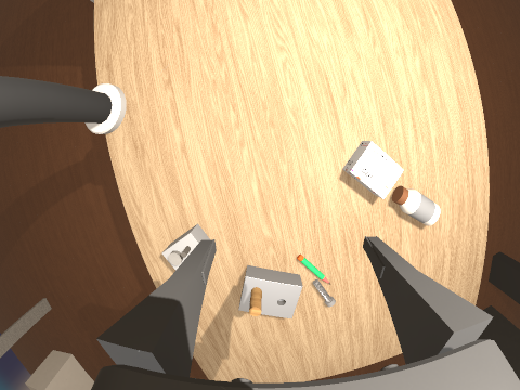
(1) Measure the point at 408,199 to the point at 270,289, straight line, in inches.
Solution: 11
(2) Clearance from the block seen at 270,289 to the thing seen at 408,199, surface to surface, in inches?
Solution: 8
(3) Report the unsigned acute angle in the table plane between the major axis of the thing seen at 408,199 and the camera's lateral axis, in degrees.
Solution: 25
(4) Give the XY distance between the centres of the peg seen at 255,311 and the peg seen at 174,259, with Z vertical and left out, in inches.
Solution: 6
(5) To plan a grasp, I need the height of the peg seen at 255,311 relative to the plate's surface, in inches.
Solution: 2
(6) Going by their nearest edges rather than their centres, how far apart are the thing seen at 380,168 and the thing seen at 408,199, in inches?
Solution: 1
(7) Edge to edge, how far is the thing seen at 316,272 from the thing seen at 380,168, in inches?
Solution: 6
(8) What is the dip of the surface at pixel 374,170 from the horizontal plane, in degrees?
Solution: 0
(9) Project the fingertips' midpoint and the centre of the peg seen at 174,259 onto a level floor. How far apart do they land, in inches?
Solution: 8
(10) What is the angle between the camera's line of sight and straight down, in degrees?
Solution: 12
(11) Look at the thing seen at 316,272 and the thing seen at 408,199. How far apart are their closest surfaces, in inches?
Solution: 7
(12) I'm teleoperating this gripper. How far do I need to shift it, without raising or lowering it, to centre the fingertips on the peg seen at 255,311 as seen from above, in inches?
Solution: 7
